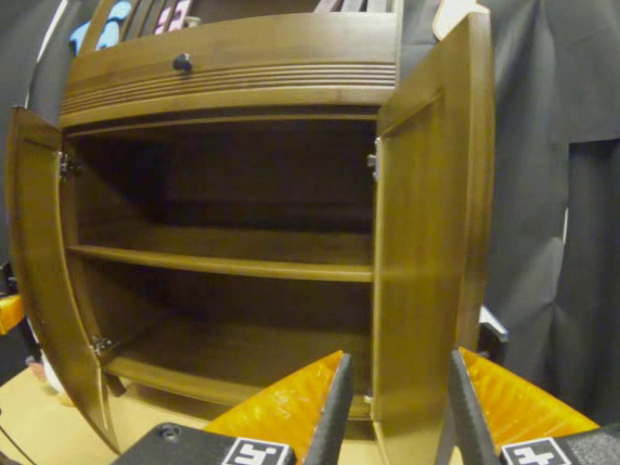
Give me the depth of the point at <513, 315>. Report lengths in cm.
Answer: 106.3
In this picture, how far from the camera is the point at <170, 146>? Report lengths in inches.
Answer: 31.2
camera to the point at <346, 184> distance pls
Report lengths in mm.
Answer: 753
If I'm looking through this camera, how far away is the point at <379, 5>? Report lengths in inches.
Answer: 22.8
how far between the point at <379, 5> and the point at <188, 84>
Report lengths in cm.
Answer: 46.5
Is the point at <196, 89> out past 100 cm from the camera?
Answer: Nope
